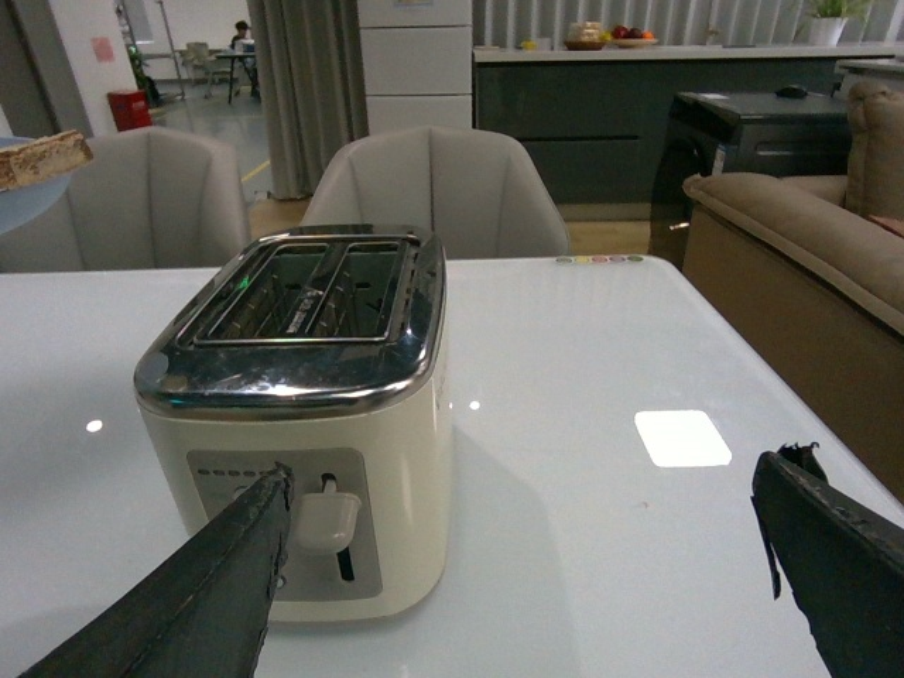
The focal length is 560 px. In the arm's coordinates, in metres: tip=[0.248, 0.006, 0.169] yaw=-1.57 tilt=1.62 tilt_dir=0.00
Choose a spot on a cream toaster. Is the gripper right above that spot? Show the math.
Cream toaster: pixel (304, 425)
Going straight down, the gripper lands: below the picture
Gap right in the picture ≈ -0.076 m
Gap up in the picture ≈ 0.126 m
Picture right, in the arm's axes = (cos(yaw), sin(yaw)) = (cos(-1.57), sin(-1.57)) = (0.001, -1.000)
Picture up, in the arm's axes = (-sin(yaw), cos(yaw)) = (1.000, 0.001)
Move = gap right * picture right + gap up * picture up = -0.076 * (0.001, -1.000) + 0.126 * (1.000, 0.001) = (0.126, 0.076) m
Target = tip + move = (0.248, 0.006) + (0.126, 0.076) = (0.374, 0.082) m
Distance to move = sqrt(0.126^2 + 0.076^2) = 0.147 m
Lined up (within 0.02 m)? 0.147 >= 0.02, so no
